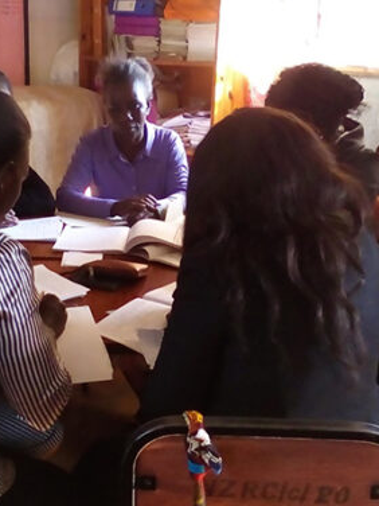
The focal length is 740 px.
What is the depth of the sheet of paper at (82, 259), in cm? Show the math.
Edges: (61, 258), (101, 259)
Real size ≈ 10.5 cm
Apparent size = √((101 − 61)² + (259 − 258)²) = 40 px
Distance from the camera = focal length × real size ÷ apparent size = 740 × 10.5 ÷ 40 = 194.2 cm
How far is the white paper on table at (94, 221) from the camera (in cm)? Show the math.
Edges: (56, 216), (124, 224)
Real size ≈ 21.7 cm
Apparent size = √((124 − 56)² + (224 − 216)²) = 68 px
Distance from the camera = focal length × real size ÷ apparent size = 740 × 21.7 ÷ 68 = 236.1 cm
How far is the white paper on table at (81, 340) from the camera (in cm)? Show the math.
Edges: (68, 307), (98, 382)
Real size ≈ 15.5 cm
Apparent size = √((98 − 68)² + (382 − 307)²) = 81 px
Distance from the camera = focal length × real size ÷ apparent size = 740 × 15.5 ÷ 81 = 141.6 cm
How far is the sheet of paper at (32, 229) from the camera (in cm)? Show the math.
Edges: (0, 230), (64, 223)
Real size ≈ 19.0 cm
Apparent size = √((64 − 0)² + (230 − 223)²) = 64 px
Distance from the camera = focal length × real size ÷ apparent size = 740 × 19.0 ÷ 64 = 219.7 cm
